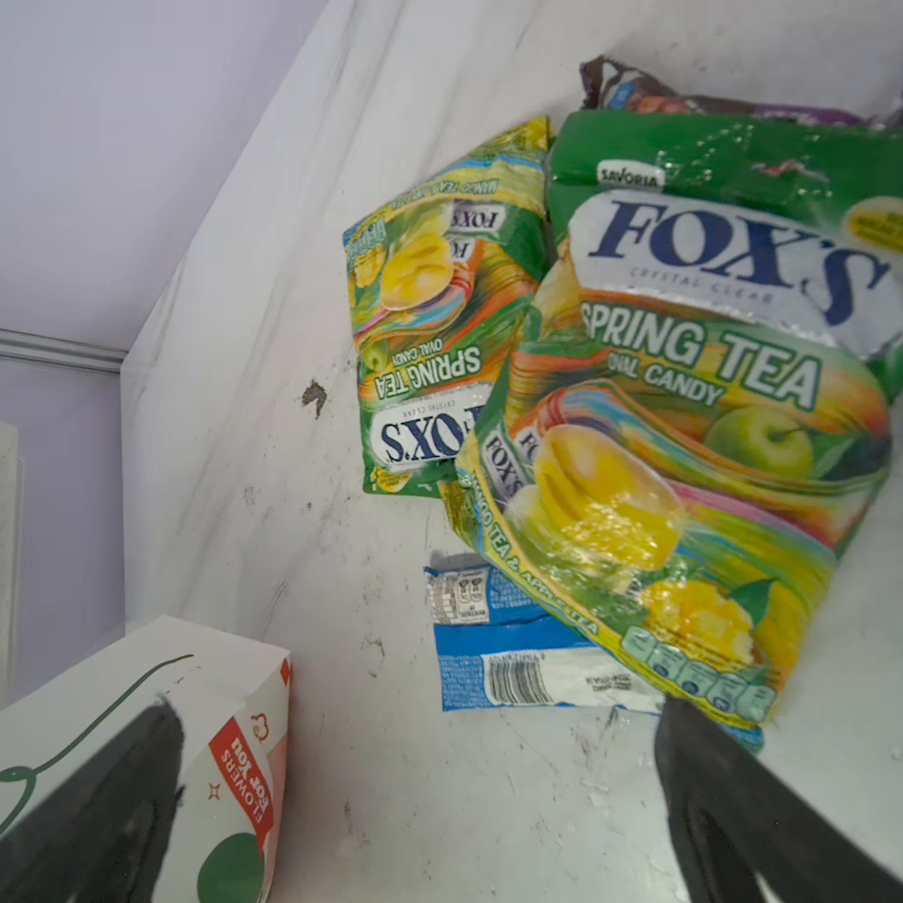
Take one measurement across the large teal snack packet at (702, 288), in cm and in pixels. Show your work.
Physical size ~ 12.1 cm
Endpoints: (551, 181), (889, 421)
Size in pixels = sqrt((889 - 551)**2 + (421 - 181)**2) = 415 px
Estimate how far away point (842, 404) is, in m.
0.120
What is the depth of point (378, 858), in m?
0.284
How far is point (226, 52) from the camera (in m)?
0.436
